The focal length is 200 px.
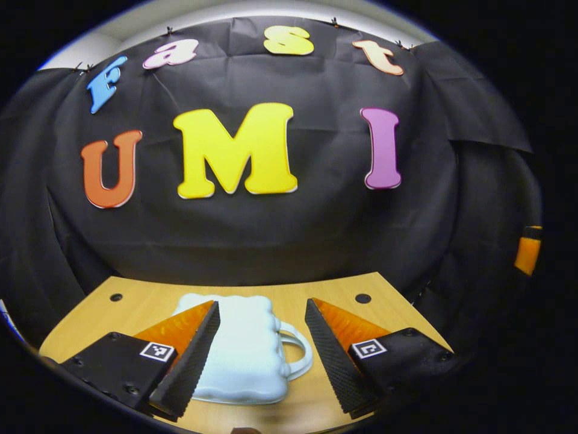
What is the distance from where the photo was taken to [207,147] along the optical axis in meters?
0.441

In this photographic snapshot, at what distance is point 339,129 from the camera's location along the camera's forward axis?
48.6 cm

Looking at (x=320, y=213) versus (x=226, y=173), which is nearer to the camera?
(x=226, y=173)

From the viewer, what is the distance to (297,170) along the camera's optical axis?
1.627 ft

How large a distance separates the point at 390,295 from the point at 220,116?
764mm

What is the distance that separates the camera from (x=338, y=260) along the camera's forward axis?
58.9 centimetres

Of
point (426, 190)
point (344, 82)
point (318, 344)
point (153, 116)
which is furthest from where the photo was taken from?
point (426, 190)

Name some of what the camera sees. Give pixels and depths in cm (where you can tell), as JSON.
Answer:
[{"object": "table", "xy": [121, 310], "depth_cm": 33.5}, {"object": "small pale suitcase", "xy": [242, 355]}]

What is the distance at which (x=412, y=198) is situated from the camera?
22.39 inches

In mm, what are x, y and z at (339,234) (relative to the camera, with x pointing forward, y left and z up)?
(561, -155, -58)

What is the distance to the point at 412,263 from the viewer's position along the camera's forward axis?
0.632m

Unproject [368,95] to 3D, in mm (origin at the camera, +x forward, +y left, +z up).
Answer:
(468, -278, 449)

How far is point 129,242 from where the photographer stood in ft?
1.504

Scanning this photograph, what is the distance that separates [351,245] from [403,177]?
0.311 meters

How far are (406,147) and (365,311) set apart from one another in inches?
23.38

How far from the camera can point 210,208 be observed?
483 millimetres

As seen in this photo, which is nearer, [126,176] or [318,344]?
[318,344]

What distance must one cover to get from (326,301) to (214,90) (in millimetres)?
756
